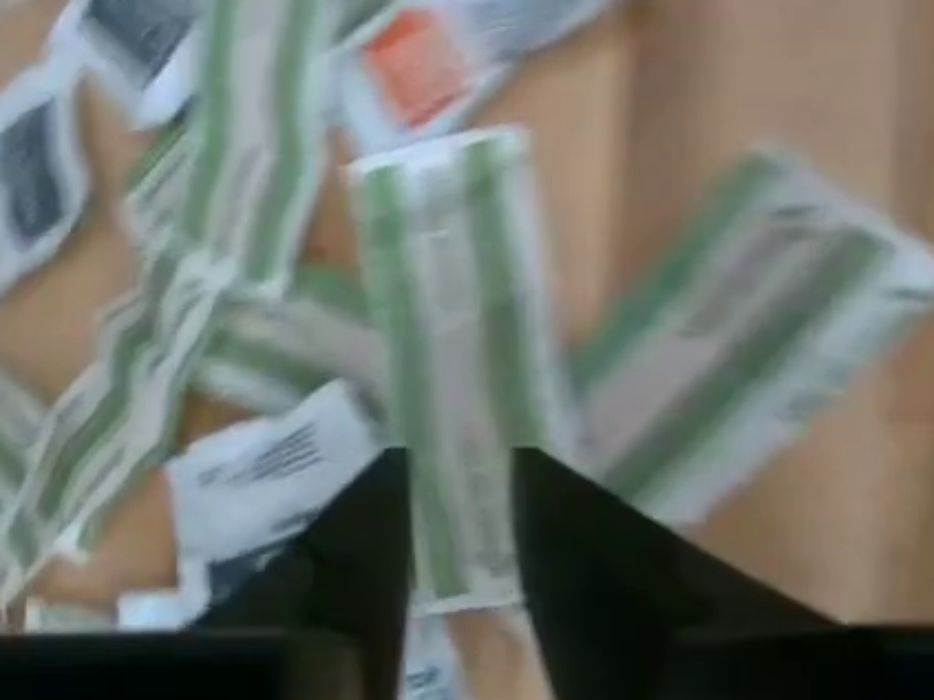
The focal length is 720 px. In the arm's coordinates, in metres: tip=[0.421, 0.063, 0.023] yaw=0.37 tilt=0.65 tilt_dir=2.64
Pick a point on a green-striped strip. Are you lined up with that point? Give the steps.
Green-striped strip: pixel (451, 332)
Where the gripper would land if it went straight down: (516, 467)
Error right in the image ≈ -0.011 m
Error up in the image ≈ 0.026 m
Image right, in the arm's axes = (cos(yaw), sin(yaw)) = (cos(0.37), sin(0.37)) = (0.932, 0.362)
Image up, in the arm's axes = (-sin(yaw), cos(yaw)) = (-0.362, 0.932)
Move = error right × image right + error up × image up = -0.011 × (0.932, 0.362) + 0.026 × (-0.362, 0.932) = (-0.020, 0.020) m
Target = tip + move = (0.421, 0.063) + (-0.020, 0.020) = (0.401, 0.083) m
Length of the move = √((-0.020)² + 0.020²) = 0.028 m
Lined up (within 0.02 m)? 0.028 ≥ 0.02, so no
